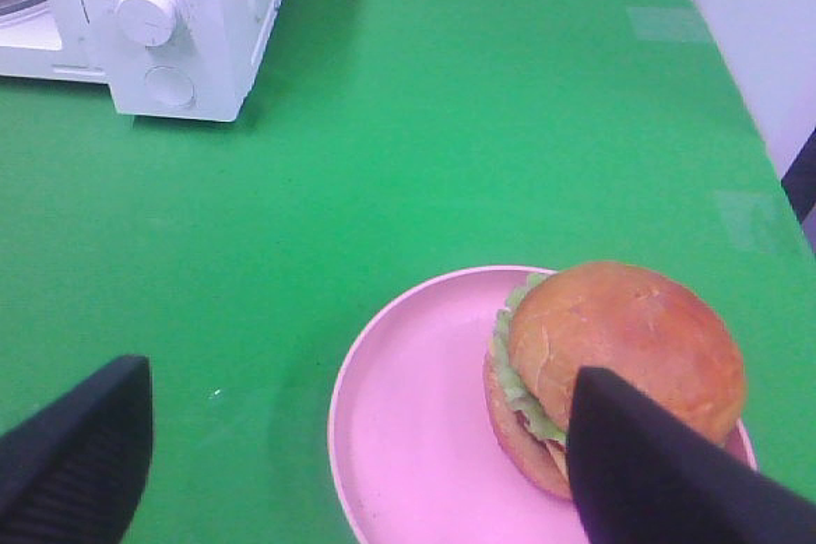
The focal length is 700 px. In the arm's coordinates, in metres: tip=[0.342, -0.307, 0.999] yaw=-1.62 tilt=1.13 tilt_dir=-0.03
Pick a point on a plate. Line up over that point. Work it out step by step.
Plate: at (397, 449)
Spot straight below the gripper: below the image
Offset right in the image ≈ 0.014 m
Offset up in the image ≈ 0.113 m
Image right, in the arm's axes = (cos(yaw), sin(yaw)) = (cos(-1.62), sin(-1.62)) = (-0.049, -0.999)
Image up, in the arm's axes = (-sin(yaw), cos(yaw)) = (0.999, -0.049)
Move = offset right * image right + offset up * image up = 0.014 * (-0.049, -0.999) + 0.113 * (0.999, -0.049) = (0.112, -0.020) m
New position = tip + move = (0.342, -0.307) + (0.112, -0.020) = (0.454, -0.327) m
Distance to move = sqrt(0.112^2 + (-0.020)^2) = 0.114 m
Lined up before the move (within 0.02 m)? 0.114 >= 0.02, so no
